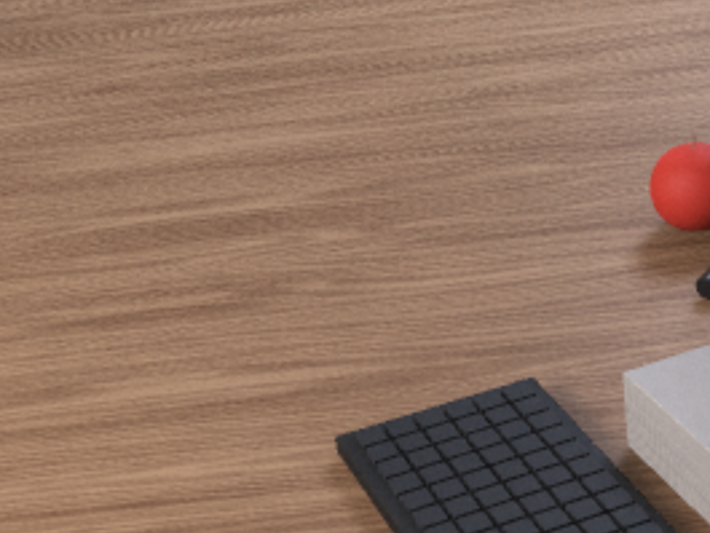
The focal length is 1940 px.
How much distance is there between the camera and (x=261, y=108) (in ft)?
5.491

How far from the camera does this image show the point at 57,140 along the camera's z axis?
166.3cm

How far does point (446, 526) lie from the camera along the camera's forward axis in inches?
41.51

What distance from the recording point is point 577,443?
43.70 inches

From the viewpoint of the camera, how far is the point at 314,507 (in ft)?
3.670
